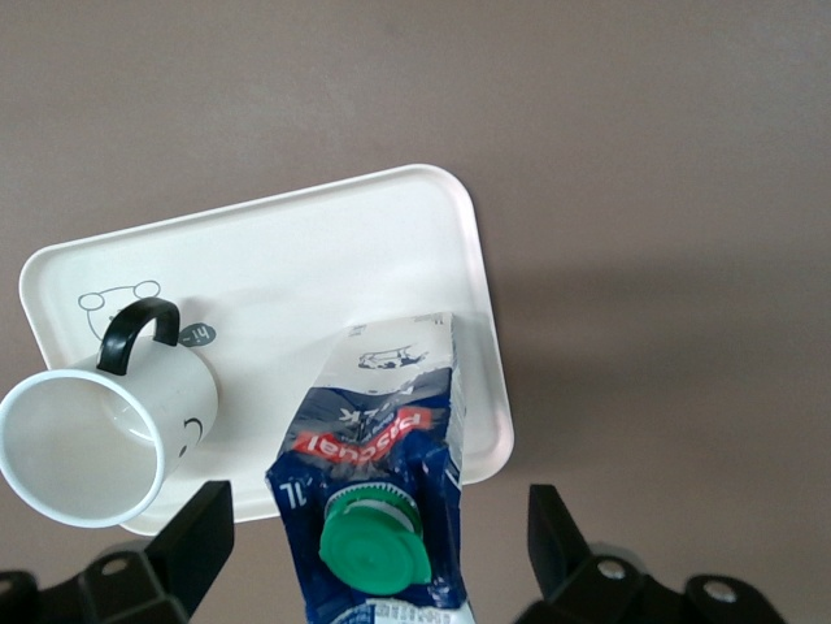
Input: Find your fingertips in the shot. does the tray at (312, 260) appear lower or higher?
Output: higher
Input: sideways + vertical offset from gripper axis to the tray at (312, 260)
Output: left 0.058 meters, up 0.075 meters
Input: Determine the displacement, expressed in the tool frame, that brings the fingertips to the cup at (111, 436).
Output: left 0.202 meters, down 0.046 meters, forward 0.181 meters
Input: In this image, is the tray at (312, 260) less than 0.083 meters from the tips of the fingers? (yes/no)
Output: no
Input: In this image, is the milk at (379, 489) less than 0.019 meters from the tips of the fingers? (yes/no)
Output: yes
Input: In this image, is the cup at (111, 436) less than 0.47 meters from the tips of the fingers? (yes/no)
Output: yes
